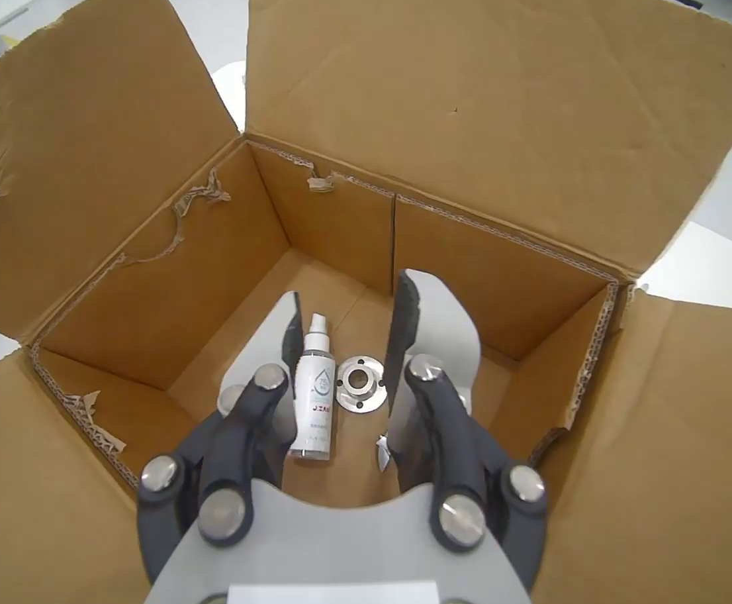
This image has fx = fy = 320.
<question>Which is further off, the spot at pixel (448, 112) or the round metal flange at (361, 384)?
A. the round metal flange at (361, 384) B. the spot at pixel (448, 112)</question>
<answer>A</answer>
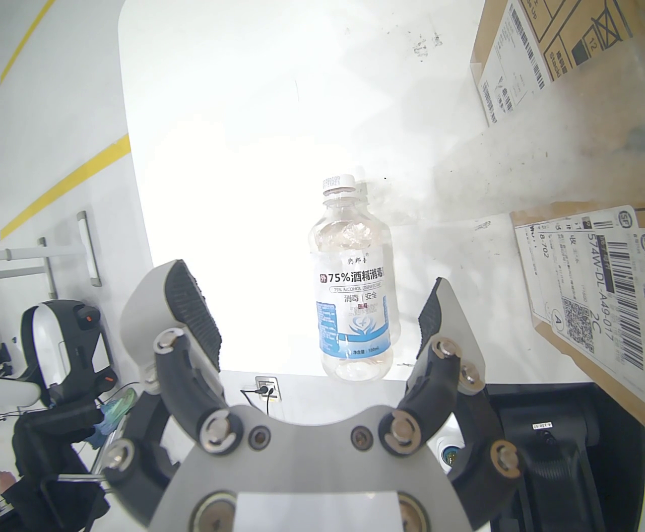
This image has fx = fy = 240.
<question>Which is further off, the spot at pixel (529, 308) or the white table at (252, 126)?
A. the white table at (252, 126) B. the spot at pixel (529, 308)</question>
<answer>A</answer>
